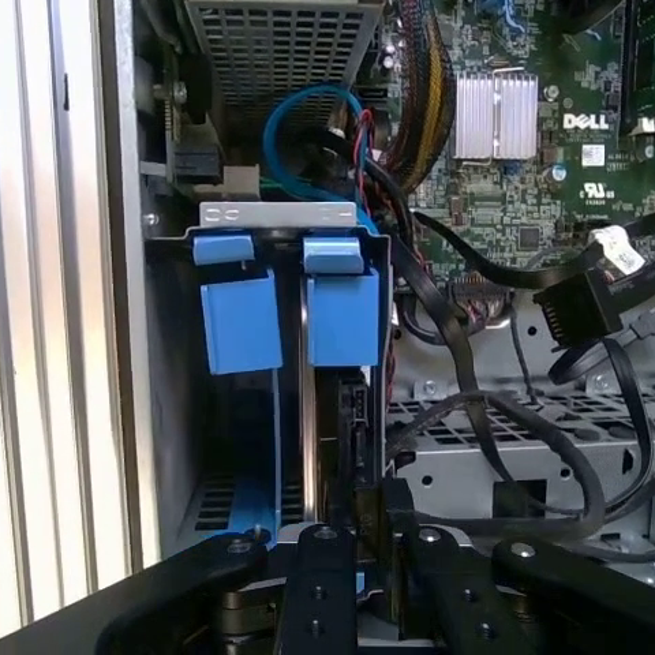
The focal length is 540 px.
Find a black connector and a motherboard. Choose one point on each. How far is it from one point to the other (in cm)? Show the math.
Black connector: at (576, 306), depth ≈ 11.5 cm
Motherboard: at (601, 167), depth ≈ 29.7 cm
Difference across the image ≈ 13.3 cm
Depth difference = 29.7 - 11.5 = 18.2 cm
Total distance = √(difference across the image² + depth difference²) = √(13.3² + 18.2²) = 22.5 cm
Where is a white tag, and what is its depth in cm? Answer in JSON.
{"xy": [613, 238], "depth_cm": 19.5}
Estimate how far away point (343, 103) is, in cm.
20.4
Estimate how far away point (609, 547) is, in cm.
22.8
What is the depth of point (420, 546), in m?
0.11
